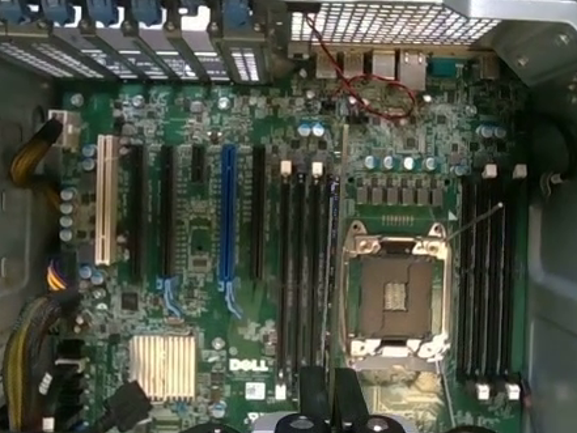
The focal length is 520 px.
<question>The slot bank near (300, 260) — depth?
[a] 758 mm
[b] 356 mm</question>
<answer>b</answer>
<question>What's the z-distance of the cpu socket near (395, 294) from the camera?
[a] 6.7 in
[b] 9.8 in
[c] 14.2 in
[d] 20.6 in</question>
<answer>c</answer>
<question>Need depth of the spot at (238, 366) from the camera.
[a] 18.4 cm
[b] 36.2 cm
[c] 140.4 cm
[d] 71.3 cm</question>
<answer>b</answer>
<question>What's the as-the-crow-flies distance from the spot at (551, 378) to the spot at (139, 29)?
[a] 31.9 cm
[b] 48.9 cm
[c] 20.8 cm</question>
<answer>a</answer>
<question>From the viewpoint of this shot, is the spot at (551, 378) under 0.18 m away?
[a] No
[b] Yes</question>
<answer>a</answer>
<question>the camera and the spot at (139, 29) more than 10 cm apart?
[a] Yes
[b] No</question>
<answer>a</answer>
